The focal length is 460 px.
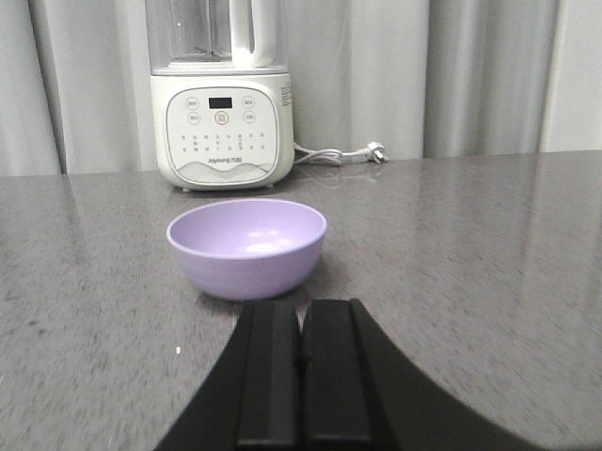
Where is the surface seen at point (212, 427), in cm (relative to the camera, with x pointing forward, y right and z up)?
(7.0, -1.3, -3.2)

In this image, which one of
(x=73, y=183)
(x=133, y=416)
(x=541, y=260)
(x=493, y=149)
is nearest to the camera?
(x=133, y=416)

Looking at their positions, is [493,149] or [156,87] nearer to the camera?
[156,87]

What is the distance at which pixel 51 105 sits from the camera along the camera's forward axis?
0.781 metres

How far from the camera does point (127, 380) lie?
0.299 m

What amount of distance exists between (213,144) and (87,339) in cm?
34.0

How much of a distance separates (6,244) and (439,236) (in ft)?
1.563

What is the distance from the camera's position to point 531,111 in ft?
2.857

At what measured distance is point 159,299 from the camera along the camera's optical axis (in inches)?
15.48

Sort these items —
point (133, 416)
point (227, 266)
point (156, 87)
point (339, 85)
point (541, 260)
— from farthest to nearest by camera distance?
point (339, 85)
point (156, 87)
point (541, 260)
point (227, 266)
point (133, 416)

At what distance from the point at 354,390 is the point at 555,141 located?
94.4 centimetres

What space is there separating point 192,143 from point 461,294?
39.6cm

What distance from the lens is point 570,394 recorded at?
28.0 cm

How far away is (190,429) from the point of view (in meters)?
0.069

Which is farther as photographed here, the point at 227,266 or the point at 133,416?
the point at 227,266

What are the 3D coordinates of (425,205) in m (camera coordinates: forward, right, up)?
(0.614, 0.162, 0.007)

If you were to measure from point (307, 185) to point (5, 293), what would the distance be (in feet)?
1.353

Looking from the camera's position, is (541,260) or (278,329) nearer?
(278,329)

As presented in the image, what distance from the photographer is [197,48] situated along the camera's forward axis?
0.675m

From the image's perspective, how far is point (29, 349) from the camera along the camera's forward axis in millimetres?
331

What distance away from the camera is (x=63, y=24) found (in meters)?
0.730

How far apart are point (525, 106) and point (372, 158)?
0.306 metres

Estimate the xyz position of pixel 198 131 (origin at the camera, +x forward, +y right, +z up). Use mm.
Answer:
(619, -137, 106)
